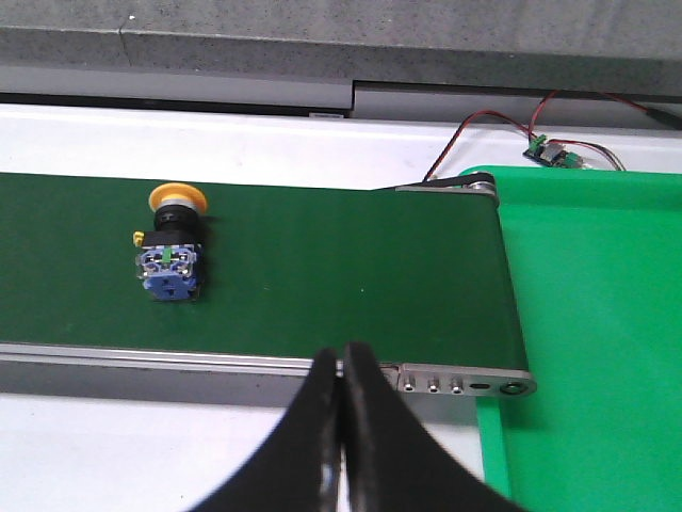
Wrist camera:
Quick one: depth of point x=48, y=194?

Approx. 39.4 cm.

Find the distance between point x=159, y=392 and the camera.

Approx. 35.7 cm.

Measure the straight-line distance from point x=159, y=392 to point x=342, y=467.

Approx. 30.0 cm.

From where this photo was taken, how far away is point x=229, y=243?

Approx. 36.9 cm.

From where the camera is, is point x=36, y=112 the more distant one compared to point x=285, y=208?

Yes.

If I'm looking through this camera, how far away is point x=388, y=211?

Approx. 39.2 cm.

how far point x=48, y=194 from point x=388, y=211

Approx. 25.3 cm.

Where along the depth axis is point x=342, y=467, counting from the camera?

Approx. 8.9 cm.

